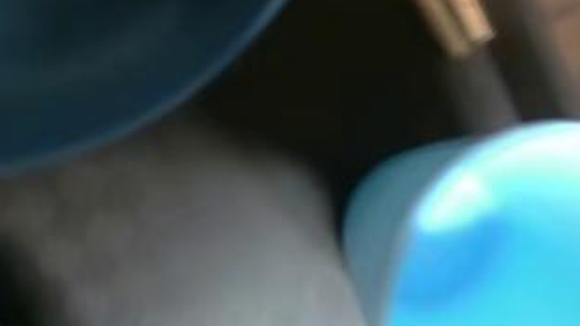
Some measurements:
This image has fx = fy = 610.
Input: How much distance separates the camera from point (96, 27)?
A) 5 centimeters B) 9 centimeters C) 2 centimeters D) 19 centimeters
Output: D)
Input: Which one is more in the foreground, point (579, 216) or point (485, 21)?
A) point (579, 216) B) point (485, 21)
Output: A)
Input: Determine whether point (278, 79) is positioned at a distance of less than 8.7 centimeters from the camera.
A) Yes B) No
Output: B)
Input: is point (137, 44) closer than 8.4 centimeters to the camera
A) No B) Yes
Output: A)
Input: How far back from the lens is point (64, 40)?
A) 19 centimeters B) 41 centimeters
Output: A)
